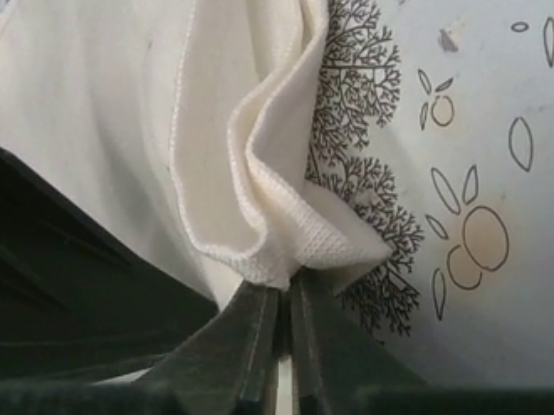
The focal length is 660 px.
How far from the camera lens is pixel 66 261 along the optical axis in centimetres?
17.9

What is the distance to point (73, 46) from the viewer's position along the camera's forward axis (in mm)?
277

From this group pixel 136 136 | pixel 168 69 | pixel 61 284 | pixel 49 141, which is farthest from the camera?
pixel 49 141

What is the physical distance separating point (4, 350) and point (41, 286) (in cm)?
1.9

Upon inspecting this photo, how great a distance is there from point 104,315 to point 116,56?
0.107m

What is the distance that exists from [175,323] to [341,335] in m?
0.088

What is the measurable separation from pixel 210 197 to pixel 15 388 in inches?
4.72

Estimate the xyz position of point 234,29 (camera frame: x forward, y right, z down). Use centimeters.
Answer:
(16.3, -1.1, -4.4)

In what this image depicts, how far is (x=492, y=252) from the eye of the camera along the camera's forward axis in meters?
0.113

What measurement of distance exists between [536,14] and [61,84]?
0.770 feet

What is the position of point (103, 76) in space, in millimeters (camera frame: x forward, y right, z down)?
(250, -66, -50)

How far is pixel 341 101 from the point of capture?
14.3 cm

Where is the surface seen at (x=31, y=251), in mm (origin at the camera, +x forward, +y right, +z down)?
(177, -65, 12)

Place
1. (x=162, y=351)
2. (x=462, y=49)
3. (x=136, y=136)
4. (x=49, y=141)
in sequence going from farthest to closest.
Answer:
(x=49, y=141) > (x=136, y=136) > (x=462, y=49) > (x=162, y=351)

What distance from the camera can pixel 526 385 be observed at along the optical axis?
113 millimetres

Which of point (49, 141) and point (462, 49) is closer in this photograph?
point (462, 49)

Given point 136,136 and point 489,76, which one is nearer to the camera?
point 489,76

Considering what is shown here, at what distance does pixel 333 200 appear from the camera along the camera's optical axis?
145 mm

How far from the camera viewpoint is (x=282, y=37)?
0.501 ft

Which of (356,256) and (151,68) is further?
(151,68)

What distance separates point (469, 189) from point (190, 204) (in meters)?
0.066

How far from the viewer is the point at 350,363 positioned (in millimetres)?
87

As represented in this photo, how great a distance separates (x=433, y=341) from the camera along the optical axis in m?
0.127
